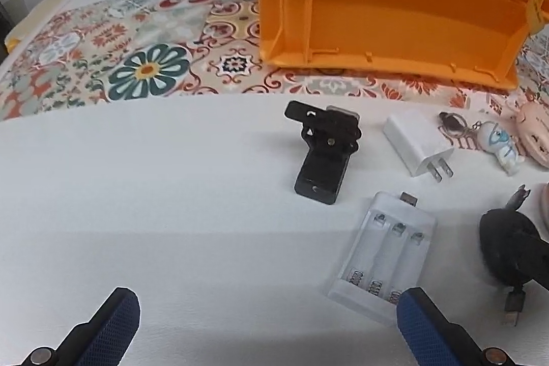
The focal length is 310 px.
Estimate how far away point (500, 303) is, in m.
0.166
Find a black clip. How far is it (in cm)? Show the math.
Position in the image: (332, 132)
Edges: (305, 196), (326, 108)
Apparent span = √((326 - 305)² + (196 - 108)²) = 90 px
Real span ≈ 5.9 cm
Depth = focal length · real span / apparent span = 310 · 5.9 / 90 = 20.3 cm
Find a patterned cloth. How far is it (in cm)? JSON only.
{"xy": [179, 38], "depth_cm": 31.3}
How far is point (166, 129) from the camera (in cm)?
24.3
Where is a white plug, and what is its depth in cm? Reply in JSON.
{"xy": [414, 137], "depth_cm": 20.6}
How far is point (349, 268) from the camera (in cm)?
18.0
